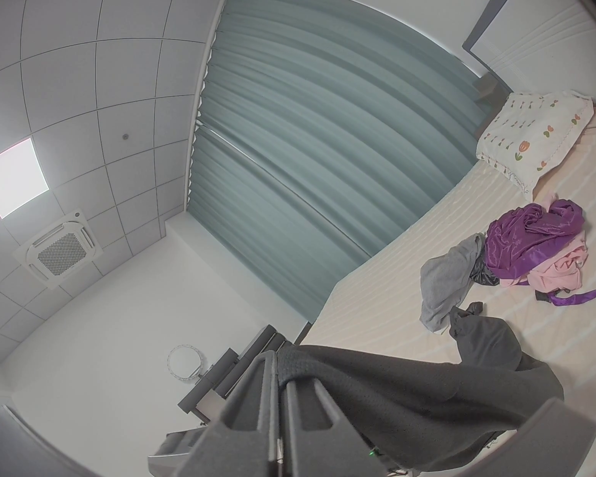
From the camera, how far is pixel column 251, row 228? 259 centimeters
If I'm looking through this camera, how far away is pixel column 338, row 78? 127 centimeters
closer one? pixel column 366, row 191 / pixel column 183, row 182 pixel column 366, row 191
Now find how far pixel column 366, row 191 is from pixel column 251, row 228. 155 centimeters
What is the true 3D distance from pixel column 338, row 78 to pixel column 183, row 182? 252 centimeters
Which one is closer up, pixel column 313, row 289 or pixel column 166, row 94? pixel column 166, row 94
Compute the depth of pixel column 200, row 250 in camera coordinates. 288 centimeters
